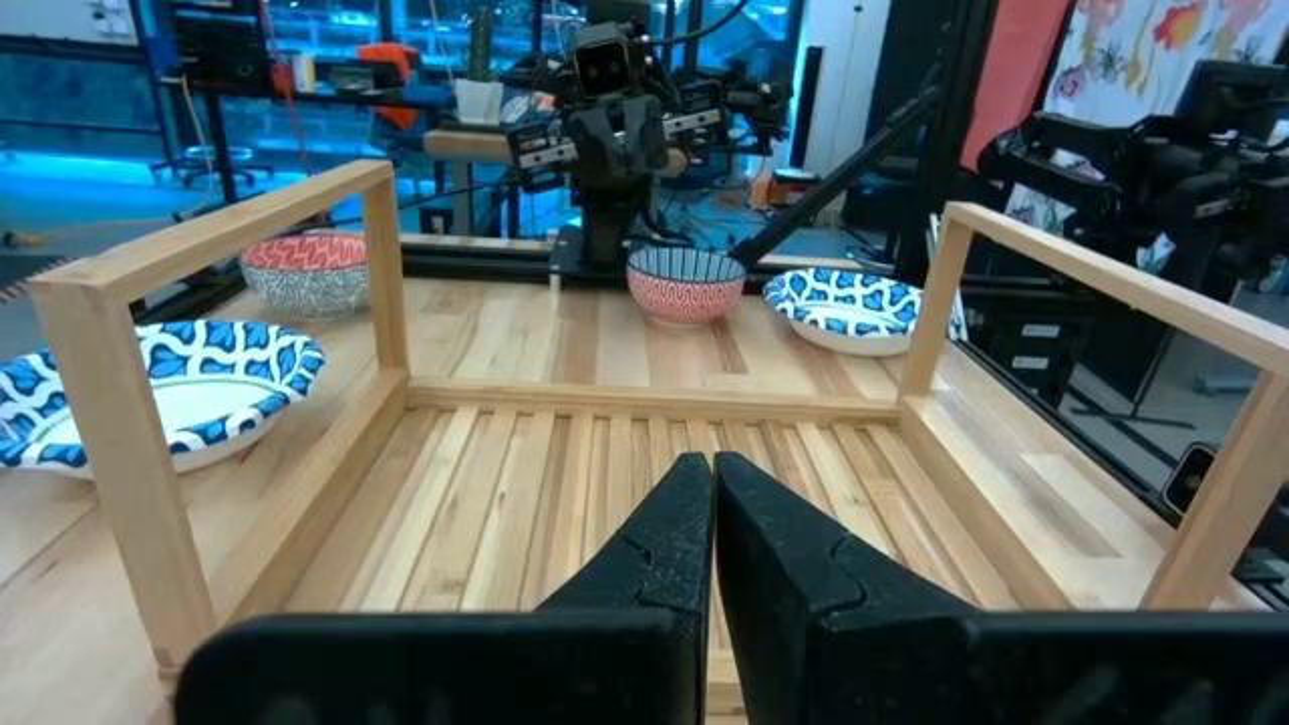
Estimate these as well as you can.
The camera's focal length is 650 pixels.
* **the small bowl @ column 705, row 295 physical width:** 10.9 cm
